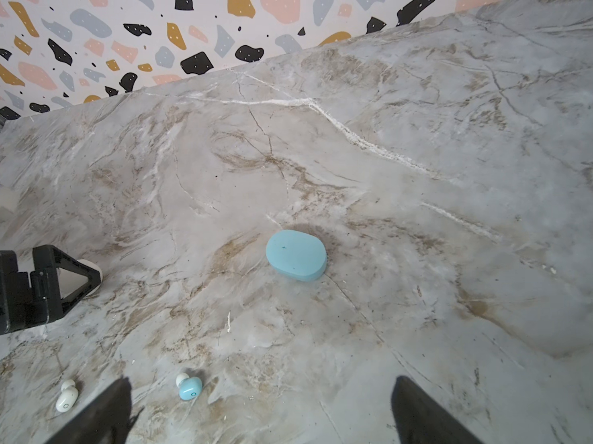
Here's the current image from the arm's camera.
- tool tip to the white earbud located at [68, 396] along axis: 115 mm
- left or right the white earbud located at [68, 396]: left
